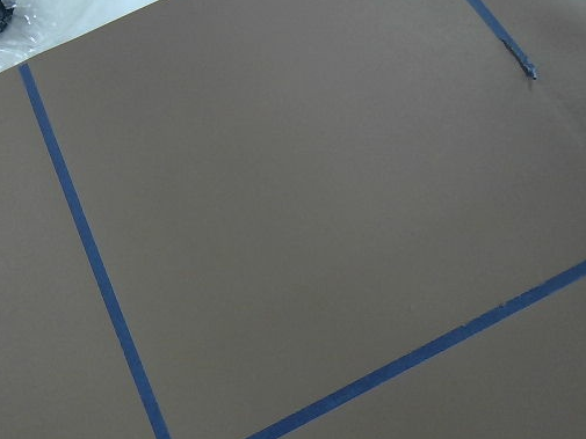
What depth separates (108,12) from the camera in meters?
0.617

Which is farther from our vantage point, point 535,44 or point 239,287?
point 535,44

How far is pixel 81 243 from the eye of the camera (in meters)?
0.439

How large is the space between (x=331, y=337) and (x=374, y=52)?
254mm

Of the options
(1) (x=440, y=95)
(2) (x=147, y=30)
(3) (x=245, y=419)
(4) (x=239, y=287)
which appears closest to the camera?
(3) (x=245, y=419)

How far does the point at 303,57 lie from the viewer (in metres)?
0.486

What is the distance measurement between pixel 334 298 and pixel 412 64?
22.0 centimetres

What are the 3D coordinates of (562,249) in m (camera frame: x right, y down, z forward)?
(0.205, 0.023, 0.420)

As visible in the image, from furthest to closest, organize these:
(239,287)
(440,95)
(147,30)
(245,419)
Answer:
(147,30) > (440,95) > (239,287) > (245,419)

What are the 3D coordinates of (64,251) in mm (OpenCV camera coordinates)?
(-188, 27, 437)

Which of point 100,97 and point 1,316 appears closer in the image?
point 1,316

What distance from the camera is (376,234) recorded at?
1.409ft

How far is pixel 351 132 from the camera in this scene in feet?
1.508

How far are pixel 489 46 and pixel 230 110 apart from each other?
0.770 ft

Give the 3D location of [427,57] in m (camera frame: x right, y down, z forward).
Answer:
(0.119, -0.144, 0.480)

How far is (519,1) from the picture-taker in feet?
1.621

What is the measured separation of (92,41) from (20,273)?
0.749 ft

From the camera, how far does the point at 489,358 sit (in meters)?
0.396

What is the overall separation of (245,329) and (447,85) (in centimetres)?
26.9

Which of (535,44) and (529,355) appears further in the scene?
(535,44)

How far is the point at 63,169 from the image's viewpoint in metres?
0.462

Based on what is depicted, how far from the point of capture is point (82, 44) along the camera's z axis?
50.3 cm

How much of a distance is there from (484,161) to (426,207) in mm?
63
